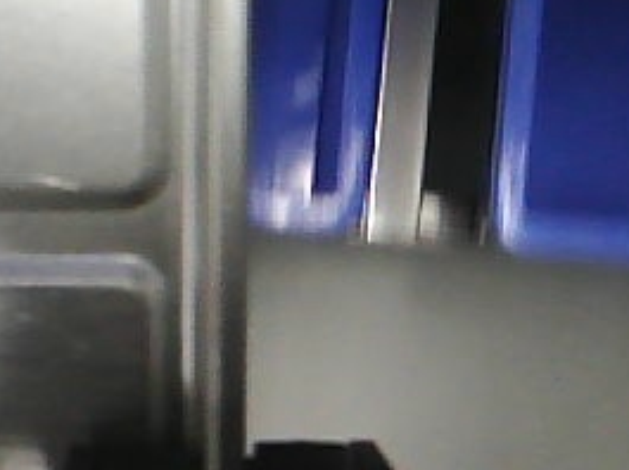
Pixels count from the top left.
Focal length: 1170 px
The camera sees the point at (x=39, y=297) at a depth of 12.0 centimeters.
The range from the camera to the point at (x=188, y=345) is 11.8 centimeters.
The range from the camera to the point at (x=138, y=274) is 11.9 centimeters.
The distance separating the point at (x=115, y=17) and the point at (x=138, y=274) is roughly 2.6 centimeters.
